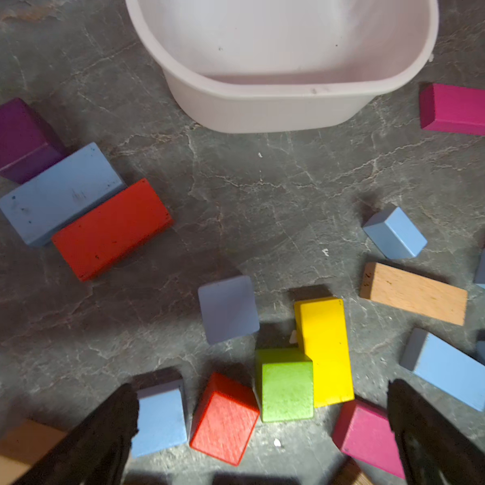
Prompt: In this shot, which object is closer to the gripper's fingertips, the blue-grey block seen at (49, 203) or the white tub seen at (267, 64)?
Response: blue-grey block

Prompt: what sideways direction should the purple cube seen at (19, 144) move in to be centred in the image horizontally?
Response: right

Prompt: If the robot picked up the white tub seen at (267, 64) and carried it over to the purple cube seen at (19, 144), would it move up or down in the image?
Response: down

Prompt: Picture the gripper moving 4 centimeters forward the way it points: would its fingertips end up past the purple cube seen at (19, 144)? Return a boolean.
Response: False

